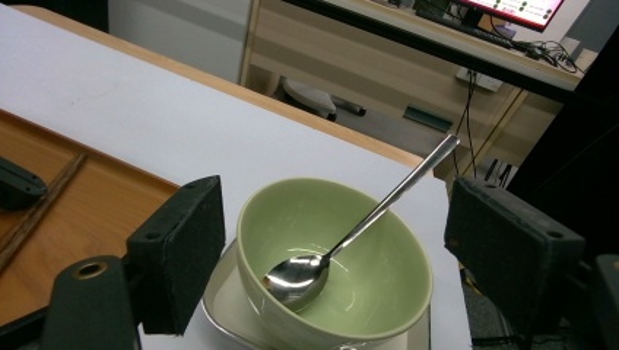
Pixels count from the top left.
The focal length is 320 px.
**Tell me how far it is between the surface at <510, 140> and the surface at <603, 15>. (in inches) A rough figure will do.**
Around 85 in.

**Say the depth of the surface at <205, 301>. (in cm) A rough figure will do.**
Around 19 cm.

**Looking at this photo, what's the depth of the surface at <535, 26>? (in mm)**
Around 1335 mm.

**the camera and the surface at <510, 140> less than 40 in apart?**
No.

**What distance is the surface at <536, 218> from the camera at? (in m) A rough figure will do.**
Around 0.07 m.

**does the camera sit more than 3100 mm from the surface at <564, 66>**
No.

